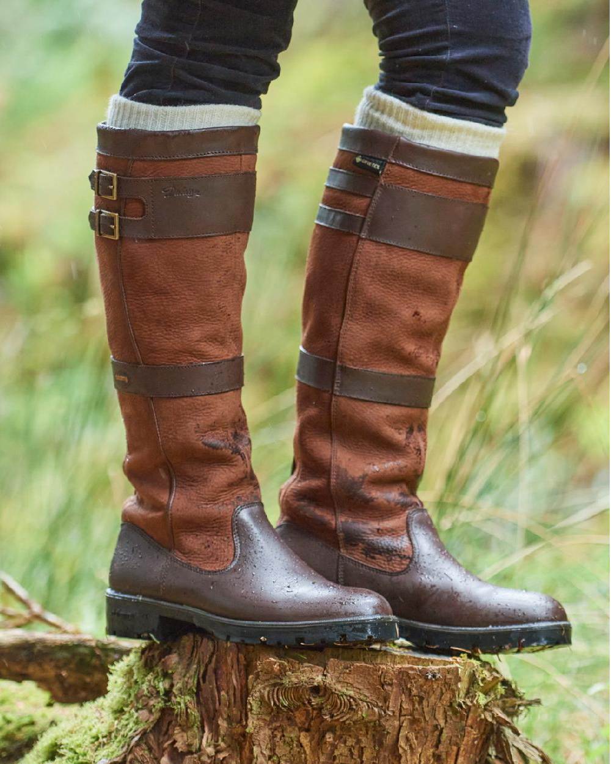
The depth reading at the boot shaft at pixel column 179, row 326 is 1.19 m.
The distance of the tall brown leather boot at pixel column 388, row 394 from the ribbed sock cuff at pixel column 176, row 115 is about 0.31 m.
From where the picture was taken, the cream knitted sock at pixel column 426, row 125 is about 1.21 m away.
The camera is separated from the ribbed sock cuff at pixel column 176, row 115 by 1.14 m.
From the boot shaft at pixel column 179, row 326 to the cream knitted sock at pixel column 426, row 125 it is 0.27 m.
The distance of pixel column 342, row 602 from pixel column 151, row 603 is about 0.18 m.
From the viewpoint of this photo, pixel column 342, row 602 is 1.15 m away.
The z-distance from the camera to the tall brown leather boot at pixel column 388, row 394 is 1.26 m.
